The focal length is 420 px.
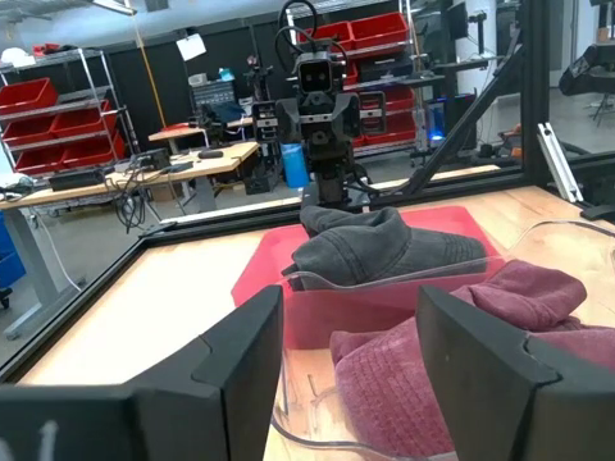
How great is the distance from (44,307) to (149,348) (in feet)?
8.721

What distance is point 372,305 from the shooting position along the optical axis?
1.229ft

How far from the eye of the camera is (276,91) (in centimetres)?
373.4

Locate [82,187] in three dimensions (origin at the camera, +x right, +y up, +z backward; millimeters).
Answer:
(-1114, 212, -2065)

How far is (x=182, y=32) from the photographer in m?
3.840

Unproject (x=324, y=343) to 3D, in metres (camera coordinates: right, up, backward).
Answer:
(0.017, -0.112, -0.407)

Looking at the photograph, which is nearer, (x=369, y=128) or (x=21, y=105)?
(x=369, y=128)

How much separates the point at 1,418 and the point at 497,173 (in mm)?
869

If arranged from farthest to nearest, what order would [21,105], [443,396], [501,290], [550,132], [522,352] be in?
[21,105]
[550,132]
[501,290]
[443,396]
[522,352]

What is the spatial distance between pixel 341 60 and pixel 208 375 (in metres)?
0.589

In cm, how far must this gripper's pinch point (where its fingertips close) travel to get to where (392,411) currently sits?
17.5

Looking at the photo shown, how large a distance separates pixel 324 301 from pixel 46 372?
1.067 feet

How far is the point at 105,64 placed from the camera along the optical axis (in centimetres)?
389.5

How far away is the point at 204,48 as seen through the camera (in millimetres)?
3835

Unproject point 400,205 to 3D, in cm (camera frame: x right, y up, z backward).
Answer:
(17.4, 4.7, -77.3)

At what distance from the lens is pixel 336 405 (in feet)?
1.116

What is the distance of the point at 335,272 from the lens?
0.380m

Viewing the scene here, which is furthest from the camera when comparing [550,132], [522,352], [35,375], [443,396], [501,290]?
[550,132]

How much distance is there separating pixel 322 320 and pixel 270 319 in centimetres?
31.4

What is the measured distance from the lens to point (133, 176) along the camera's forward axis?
2065 mm

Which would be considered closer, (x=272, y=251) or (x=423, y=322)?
(x=423, y=322)

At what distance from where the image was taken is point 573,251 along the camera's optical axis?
19.98 inches

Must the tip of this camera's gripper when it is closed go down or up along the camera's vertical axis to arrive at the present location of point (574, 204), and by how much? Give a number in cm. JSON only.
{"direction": "up", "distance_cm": 6.2}

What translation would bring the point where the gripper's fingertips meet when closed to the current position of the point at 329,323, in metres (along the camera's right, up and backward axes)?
(0.009, -0.068, -0.284)

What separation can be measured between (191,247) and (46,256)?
2.636 metres

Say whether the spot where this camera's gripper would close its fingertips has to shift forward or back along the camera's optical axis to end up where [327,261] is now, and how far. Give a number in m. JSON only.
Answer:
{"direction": "forward", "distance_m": 0.274}

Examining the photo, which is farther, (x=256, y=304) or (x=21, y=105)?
(x=21, y=105)
